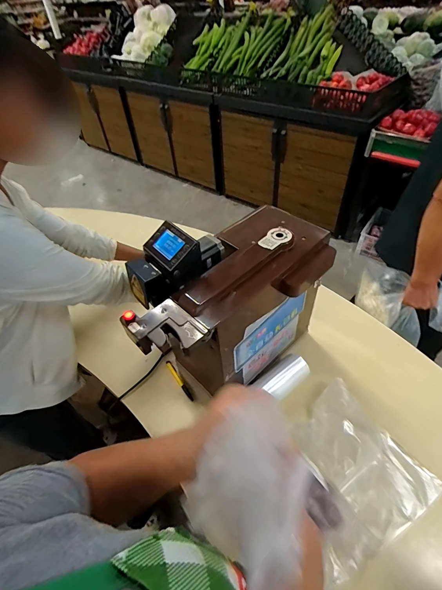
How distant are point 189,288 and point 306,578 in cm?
39.0

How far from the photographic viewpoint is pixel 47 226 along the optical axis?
780 mm

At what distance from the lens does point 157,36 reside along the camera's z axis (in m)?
1.928

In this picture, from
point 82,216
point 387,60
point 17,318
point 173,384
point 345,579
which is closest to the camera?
point 345,579

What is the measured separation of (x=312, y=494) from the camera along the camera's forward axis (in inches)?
14.26

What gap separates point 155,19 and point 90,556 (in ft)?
8.716

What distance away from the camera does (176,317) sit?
0.484 metres

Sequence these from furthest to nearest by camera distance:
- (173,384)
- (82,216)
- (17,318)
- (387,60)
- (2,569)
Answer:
(387,60)
(82,216)
(173,384)
(17,318)
(2,569)

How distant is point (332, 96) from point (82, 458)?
1.902 m

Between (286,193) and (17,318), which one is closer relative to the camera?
(17,318)

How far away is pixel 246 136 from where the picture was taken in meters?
2.019

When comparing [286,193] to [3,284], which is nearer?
[3,284]

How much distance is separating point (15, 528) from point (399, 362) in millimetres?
827

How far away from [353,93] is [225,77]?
0.795 m

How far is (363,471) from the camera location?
0.594 meters

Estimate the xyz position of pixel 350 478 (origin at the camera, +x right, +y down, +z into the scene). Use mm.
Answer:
(248, 353, 581)

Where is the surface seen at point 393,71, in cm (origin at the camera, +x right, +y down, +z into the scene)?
(100.0, -129.2, 175.0)

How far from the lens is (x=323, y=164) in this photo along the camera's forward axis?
1.836m

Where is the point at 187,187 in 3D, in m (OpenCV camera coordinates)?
(-0.276, -0.893, 2.521)

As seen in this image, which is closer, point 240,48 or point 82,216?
point 82,216

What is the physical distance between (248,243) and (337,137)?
4.918 ft

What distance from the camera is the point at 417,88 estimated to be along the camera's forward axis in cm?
168.6

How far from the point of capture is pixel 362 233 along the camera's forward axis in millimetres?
2001
